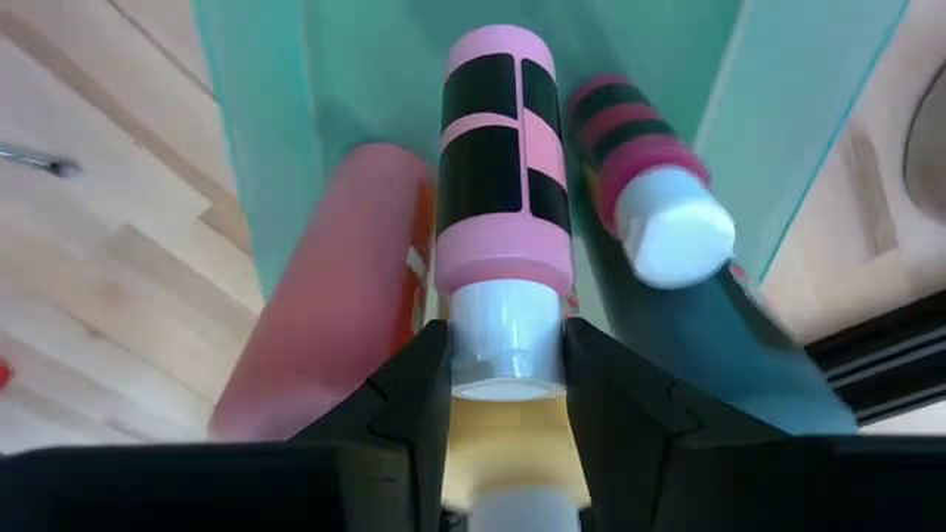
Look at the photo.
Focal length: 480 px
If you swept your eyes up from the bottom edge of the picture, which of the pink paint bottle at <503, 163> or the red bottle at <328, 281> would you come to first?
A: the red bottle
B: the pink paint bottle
A: the red bottle
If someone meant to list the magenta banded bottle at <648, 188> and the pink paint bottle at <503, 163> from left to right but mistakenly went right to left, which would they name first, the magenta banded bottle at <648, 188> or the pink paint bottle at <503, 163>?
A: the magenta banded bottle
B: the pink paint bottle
A: the magenta banded bottle
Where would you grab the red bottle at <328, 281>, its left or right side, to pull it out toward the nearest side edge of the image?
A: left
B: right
A: left
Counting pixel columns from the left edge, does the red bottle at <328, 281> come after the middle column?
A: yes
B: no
B: no
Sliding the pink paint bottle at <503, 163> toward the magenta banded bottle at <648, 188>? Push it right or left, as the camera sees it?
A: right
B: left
A: right
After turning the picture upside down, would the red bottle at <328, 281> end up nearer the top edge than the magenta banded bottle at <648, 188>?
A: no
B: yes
B: yes
